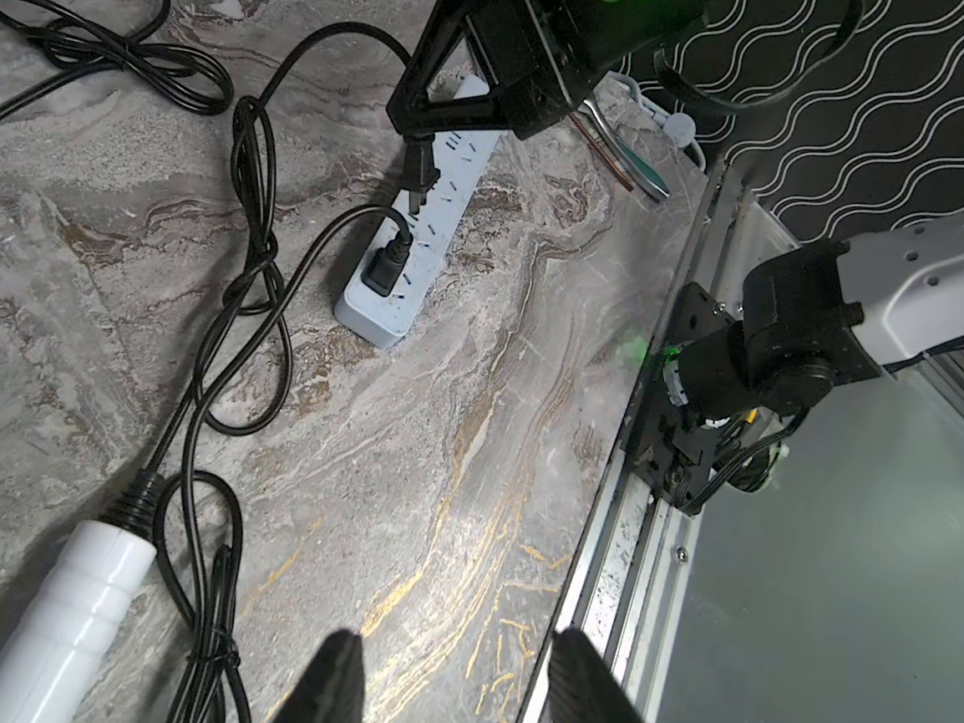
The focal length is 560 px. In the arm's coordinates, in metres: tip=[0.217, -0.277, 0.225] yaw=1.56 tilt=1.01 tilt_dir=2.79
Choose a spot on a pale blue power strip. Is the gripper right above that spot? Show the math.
Pale blue power strip: at (375, 316)
Where the gripper would land: (250, 647)
Gap right in the picture ≈ 0.040 m
Gap up in the picture ≈ 0.161 m
Picture right, in the arm's axes = (cos(yaw), sin(yaw)) = (cos(1.56), sin(1.56)) = (0.011, 1.000)
Picture up, in the arm's axes = (-sin(yaw), cos(yaw)) = (-1.000, 0.011)
Move = gap right · picture right + gap up · picture up = 0.040 · (0.011, 1.000) + 0.161 · (-1.000, 0.011) = (-0.161, 0.042) m
New position = tip + move = (0.217, -0.277) + (-0.161, 0.042) = (0.056, -0.235) m
Length of the move = √((-0.161)² + 0.042²) = 0.166 m
Lined up (within 0.02 m)? 0.166 ≥ 0.02, so no
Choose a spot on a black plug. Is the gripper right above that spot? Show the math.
Black plug: at (386, 267)
Where the gripper would land: (250, 647)
Gap right in the picture ≈ 0.040 m
Gap up in the picture ≈ 0.185 m
Picture right, in the arm's axes = (cos(yaw), sin(yaw)) = (cos(1.56), sin(1.56)) = (0.011, 1.000)
Picture up, in the arm's axes = (-sin(yaw), cos(yaw)) = (-1.000, 0.011)
Move = gap right · picture right + gap up · picture up = 0.040 · (0.011, 1.000) + 0.185 · (-1.000, 0.011) = (-0.185, 0.042) m
New position = tip + move = (0.217, -0.277) + (-0.185, 0.042) = (0.032, -0.235) m
Length of the move = √((-0.185)² + 0.042²) = 0.190 m
Lined up (within 0.02 m)? 0.190 ≥ 0.02, so no
